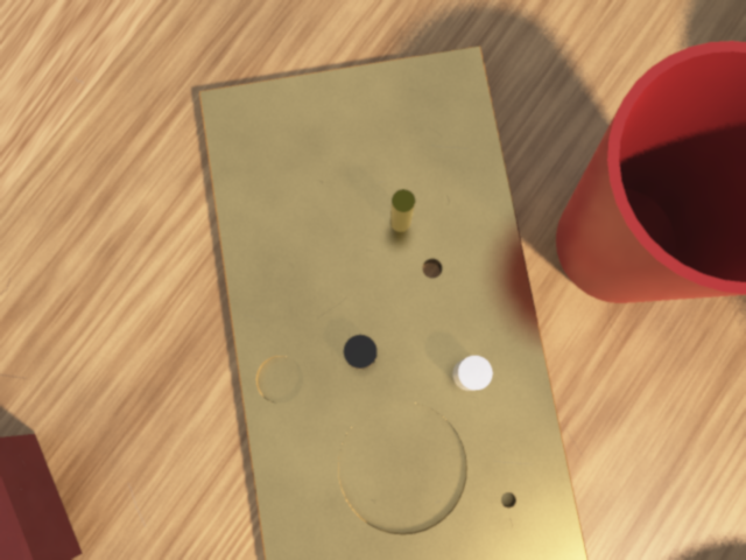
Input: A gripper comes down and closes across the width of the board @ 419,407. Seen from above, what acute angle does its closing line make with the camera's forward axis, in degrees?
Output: around 80 degrees
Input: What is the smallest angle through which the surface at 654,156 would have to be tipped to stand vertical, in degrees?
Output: around 6 degrees
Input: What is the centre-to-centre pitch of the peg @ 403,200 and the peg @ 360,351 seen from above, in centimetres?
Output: around 5 centimetres
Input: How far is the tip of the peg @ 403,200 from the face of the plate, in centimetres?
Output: around 3 centimetres
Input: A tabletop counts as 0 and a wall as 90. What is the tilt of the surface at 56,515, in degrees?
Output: around 90 degrees
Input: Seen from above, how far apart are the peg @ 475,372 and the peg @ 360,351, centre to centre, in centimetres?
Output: around 4 centimetres
